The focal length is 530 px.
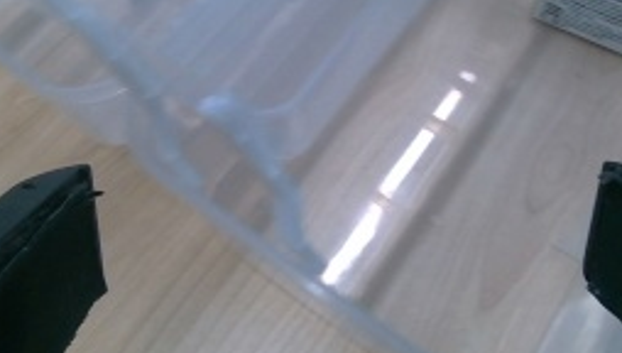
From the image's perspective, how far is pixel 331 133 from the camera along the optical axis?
0.297 m

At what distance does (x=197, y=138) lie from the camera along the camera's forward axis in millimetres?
302

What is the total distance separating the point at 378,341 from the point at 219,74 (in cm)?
17.9

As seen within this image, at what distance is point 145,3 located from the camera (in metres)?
0.353

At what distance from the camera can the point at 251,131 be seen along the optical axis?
0.301 m

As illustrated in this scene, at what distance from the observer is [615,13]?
0.286 m

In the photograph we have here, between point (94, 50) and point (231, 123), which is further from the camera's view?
point (94, 50)

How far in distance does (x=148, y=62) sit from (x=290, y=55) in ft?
0.298

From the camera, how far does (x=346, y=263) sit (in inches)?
10.42

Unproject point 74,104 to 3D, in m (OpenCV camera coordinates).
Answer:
(-0.147, -0.045, 0.319)

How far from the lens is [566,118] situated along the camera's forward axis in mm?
291

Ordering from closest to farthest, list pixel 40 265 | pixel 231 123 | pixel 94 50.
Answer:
1. pixel 40 265
2. pixel 231 123
3. pixel 94 50

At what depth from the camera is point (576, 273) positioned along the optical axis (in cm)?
25.5

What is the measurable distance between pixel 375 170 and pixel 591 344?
12.5 centimetres

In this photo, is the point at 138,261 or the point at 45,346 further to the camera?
the point at 138,261

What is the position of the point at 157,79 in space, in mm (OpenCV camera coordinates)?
(-96, -60, 323)

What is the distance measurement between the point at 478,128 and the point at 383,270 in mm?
96

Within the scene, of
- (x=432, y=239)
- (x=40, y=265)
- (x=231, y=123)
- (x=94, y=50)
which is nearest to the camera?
(x=40, y=265)

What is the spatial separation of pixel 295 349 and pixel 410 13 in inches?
8.33

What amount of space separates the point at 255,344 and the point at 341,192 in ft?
0.287

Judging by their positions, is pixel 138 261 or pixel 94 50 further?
pixel 94 50

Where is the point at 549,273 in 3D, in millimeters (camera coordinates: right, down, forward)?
(111, 45, 256)

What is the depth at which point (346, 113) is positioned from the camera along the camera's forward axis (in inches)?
11.90
